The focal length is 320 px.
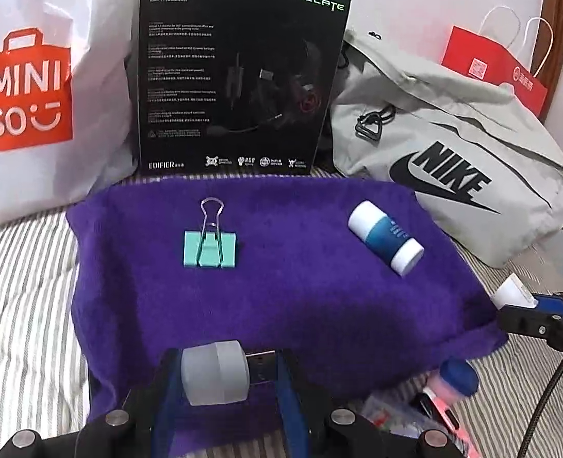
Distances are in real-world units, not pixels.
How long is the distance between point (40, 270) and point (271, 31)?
313 mm

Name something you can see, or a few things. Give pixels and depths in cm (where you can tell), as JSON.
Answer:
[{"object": "translucent USB night light", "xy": [215, 372], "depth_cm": 9.8}, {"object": "white container", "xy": [514, 293]}, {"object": "blue-and-white bottle", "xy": [386, 236], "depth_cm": 28.8}, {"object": "teal binder clip", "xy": [208, 250], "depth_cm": 24.8}, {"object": "purple towel", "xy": [284, 288], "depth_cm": 24.9}]

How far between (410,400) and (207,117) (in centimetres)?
32.1

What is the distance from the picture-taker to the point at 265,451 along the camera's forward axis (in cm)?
15.5

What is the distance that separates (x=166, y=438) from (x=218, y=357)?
0.121 ft

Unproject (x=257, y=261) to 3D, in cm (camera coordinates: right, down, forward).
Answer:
(-2.0, 2.7, 26.5)

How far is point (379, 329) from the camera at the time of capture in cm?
23.8

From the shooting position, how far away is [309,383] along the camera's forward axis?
0.087 metres

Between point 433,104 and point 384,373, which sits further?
point 433,104

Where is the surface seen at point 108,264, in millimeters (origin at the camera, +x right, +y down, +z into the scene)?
(-124, 23, 201)

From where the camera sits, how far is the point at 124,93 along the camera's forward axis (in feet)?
0.855

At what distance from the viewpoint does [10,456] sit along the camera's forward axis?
0.037m

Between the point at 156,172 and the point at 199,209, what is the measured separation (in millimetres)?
97

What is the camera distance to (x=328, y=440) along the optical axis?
0.213 ft

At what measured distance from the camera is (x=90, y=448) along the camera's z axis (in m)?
0.047

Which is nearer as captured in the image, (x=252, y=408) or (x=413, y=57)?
(x=252, y=408)

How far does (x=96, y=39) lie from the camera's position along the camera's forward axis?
0.615 feet

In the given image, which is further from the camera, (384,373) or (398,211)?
(398,211)
